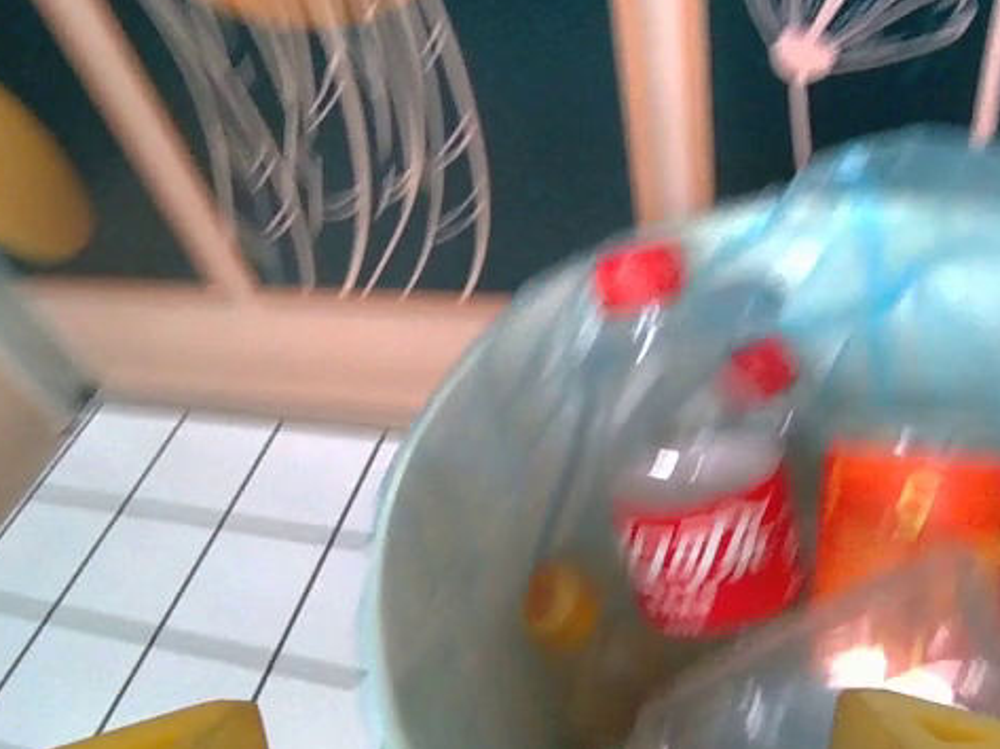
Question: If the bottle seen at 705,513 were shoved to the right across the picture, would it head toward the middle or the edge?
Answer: the edge

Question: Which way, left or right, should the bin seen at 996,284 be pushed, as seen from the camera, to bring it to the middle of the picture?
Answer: left

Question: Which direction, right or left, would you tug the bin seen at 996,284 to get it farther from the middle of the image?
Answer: right

